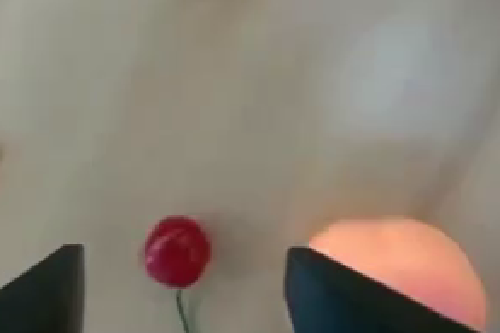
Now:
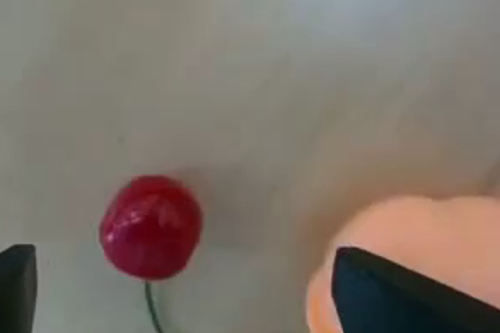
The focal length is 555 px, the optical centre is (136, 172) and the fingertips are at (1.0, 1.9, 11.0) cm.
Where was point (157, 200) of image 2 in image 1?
[178, 228]
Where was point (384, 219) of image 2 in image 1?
[336, 235]
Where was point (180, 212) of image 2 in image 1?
[193, 236]
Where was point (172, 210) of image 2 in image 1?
[188, 234]
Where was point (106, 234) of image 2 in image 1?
[146, 257]
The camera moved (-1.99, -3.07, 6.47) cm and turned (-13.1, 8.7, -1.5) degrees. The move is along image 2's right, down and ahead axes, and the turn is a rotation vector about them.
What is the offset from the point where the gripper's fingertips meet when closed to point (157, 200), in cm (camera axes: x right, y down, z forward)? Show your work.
Match in image 1: (178, 228)
Lens distortion: small
Corrected for the turn = (178, 228) rotated by (13.1, -8.7, 1.5) degrees = (93, 100)
Parallax in y = 100 − 200 = -100 px
Pixels from centre = 100 − 172 = -72 px
Depth = (focal length × move down − pixels from centre × move ahead) / parallax = (555 × (-3.07) − (-72) × 6.47) / (-100) = (-1703.85 − (-465.84)) / (-100) = -1238.01 / (-100) = 12.4 cm
Right of the camera = (x − centre x) × depth / focal length = (157 − 136) × 12.4 / 555 = 0.5 cm
Down from the camera = (y − centre y) × depth / focal length = (200 − 172) × 12.4 / 555 = 0.6 cm
Offset = (right, down, depth) − fingertips = (0.5, 0.6, 12.4) − (1.0, 1.9, 11.0) = (-0.5, -1.3, 1.4) cm
Is that point where the fingertips would close? no
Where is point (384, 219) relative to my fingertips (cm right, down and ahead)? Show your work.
Match in image 1: (336, 235)
Lens distortion: small
Corrected for the turn = (336, 235) rotated by (13.1, -8.7, 1.5) degrees = (245, 111)
Parallax in x = 245 − 384 = -139 px
Pixels from centre = 245 − 136 = 109 px
Depth = (focal length × move right − pixels from centre × move ahead) / parallax = (555 × (-1.99) − 109 × 6.47) / (-139) = (-1104.45 − 705.23) / (-139) = -1809.68 / (-139) = 13.0 cm
Right of the camera = (x − centre x) × depth / focal length = (384 − 136) × 13.0 / 555 = 5.8 cm
Down from the camera = (y − centre y) × depth / focal length = (219 − 172) × 13.0 / 555 = 1.1 cm
Offset = (right, down, depth) − fingertips = (5.8, 1.1, 13.0) − (1.0, 1.9, 11.0) = (4.8, -0.8, 2.0) cm
Is that point where the fingertips would close? no
